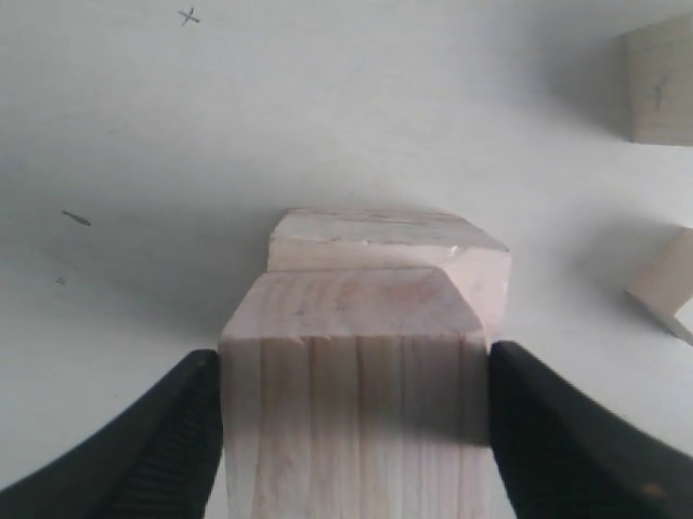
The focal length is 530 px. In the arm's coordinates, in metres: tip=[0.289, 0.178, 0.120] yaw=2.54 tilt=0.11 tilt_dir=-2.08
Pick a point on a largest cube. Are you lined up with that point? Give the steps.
Largest cube: pixel (384, 241)
Where the gripper would land: (351, 387)
Gap right in the image ≈ 0.011 m
Gap up in the image ≈ 0.017 m
Image right, in the arm's axes = (cos(yaw), sin(yaw)) = (cos(2.54), sin(2.54)) = (-0.824, 0.566)
Image up, in the arm's axes = (-sin(yaw), cos(yaw)) = (-0.566, -0.824)
Move = gap right × image right + gap up × image up = 0.011 × (-0.824, 0.566) + 0.017 × (-0.566, -0.824) = (-0.019, -0.008) m
New position = tip + move = (0.289, 0.178) + (-0.019, -0.008) = (0.270, 0.170) m
Distance to move = √((-0.019)² + (-0.008)²) = 0.021 m
Lined up (within 0.02 m)? 0.021 ≥ 0.02, so no
